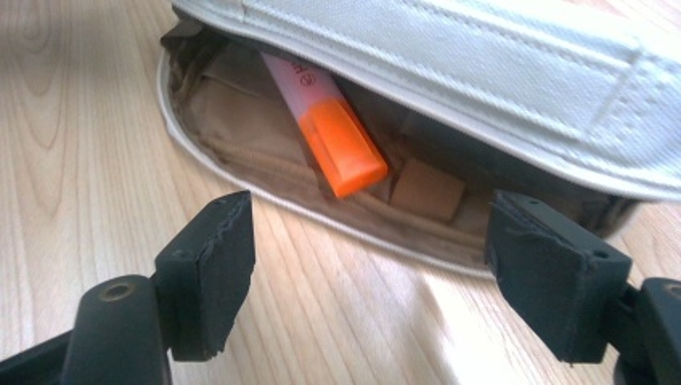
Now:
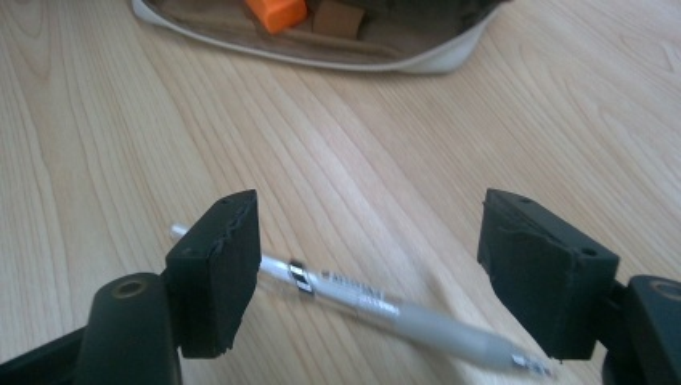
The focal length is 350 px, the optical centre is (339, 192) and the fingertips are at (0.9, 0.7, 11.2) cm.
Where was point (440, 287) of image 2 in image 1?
out of view
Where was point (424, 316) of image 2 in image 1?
out of view
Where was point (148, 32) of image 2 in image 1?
[183, 160]
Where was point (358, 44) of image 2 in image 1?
[454, 233]
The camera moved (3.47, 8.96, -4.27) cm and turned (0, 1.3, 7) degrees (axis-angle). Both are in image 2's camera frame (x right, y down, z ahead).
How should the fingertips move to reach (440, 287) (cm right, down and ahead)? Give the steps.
Match in image 1: out of view, so can't triangulate
Depth by eye ≈ 13.3 cm
Right of the camera = (x - centre x) · depth / focal length = (440 - 339) · 13.3 / 350 = 3.8 cm
Down from the camera = (y - centre y) · depth / focal length = (287 - 192) · 13.3 / 350 = 3.6 cm
From the fingertips = (right, down, depth) - fingertips = (3.8, 3.6, 13.3) - (0.9, 0.7, 11.2) = (2.9, 2.9, 2.1) cm
Would closing now pinch that exact spot? no
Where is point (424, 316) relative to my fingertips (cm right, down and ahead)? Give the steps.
Match in image 1: out of view, so can't triangulate
Depth by eye ≈ 12.1 cm
Right of the camera = (x - centre x) · depth / focal length = (424 - 339) · 12.1 / 350 = 2.9 cm
Down from the camera = (y - centre y) · depth / focal length = (316 - 192) · 12.1 / 350 = 4.3 cm
From the fingertips = (right, down, depth) - fingertips = (2.9, 4.3, 12.1) - (0.9, 0.7, 11.2) = (2.0, 3.6, 0.9) cm
Would closing now pinch that exact spot? no
